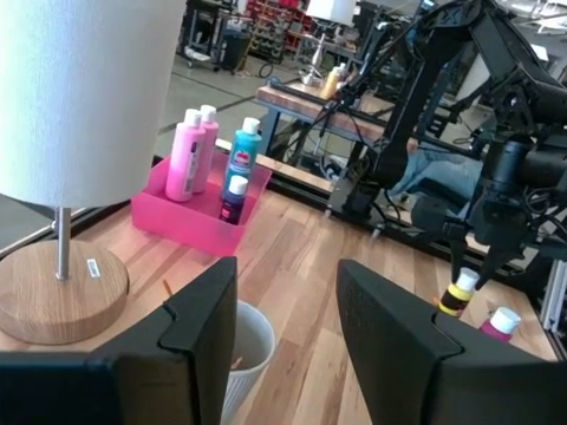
Estimate how far the spot at pixel (559, 327) lies from the spot at pixel (280, 92) in the physical scene. Tell me briefly.
I'd say 59 inches.
please estimate depth for the spot at pixel (528, 206)
Tell me briefly.
Approximately 19 inches.
The spot at pixel (252, 278) is how far from the camera? Tell me briefly.
That's 22 inches.
As seen in the photo, which lies farther from the camera: the spot at pixel (176, 18) or the spot at pixel (280, 92)? Tell me briefly.
The spot at pixel (280, 92), I'd say.
